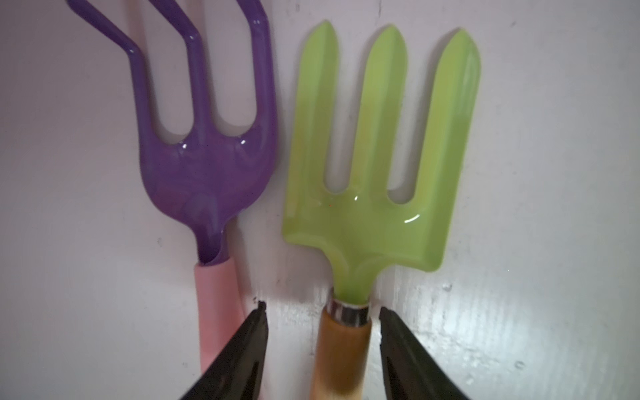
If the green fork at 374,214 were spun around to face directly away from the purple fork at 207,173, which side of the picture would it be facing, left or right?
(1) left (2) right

2

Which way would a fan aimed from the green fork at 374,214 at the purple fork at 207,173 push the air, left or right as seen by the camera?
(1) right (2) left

2

